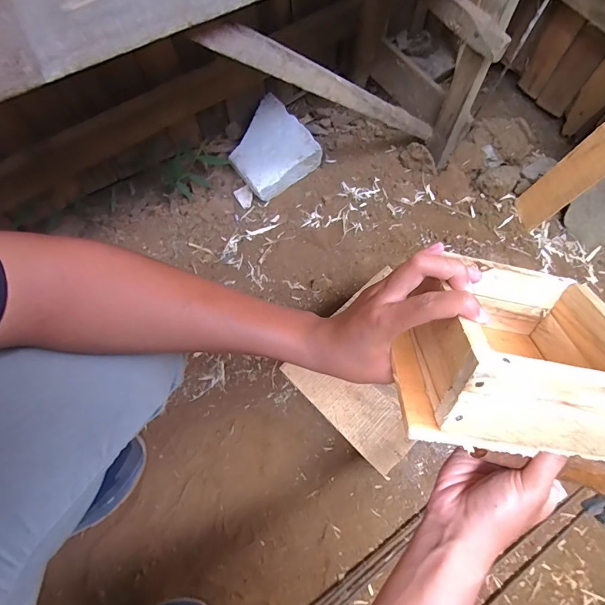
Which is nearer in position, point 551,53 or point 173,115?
point 173,115

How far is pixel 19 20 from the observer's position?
10.97 inches

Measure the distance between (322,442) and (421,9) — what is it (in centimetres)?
116.2

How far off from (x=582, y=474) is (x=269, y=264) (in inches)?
26.20

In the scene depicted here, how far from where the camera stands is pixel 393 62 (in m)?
0.925

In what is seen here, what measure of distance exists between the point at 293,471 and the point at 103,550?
12.43 inches

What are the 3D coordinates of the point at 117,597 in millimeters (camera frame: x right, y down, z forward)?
(-269, 432, 539)

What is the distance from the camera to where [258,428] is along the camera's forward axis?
2.071ft

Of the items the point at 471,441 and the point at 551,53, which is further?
the point at 551,53

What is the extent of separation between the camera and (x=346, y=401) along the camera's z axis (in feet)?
1.860

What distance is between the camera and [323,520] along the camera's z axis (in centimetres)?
60.2

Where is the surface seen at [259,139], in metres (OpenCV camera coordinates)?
(-0.105, -0.405, 0.918)

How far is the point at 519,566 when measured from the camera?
1.999 feet

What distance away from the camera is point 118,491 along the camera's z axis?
0.598 metres

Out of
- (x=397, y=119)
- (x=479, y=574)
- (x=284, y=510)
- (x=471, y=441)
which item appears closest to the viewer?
(x=471, y=441)

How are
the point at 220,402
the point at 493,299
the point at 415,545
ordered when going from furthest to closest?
the point at 220,402 > the point at 493,299 > the point at 415,545

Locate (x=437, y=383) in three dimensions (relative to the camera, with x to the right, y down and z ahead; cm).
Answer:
(9.9, 5.9, 25.9)

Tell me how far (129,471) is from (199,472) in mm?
113

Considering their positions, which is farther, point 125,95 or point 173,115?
point 173,115

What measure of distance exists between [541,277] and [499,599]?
0.599 m

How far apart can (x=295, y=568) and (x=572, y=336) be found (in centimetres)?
54.8

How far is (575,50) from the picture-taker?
0.871 meters

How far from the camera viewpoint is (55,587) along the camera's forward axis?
1.844 feet
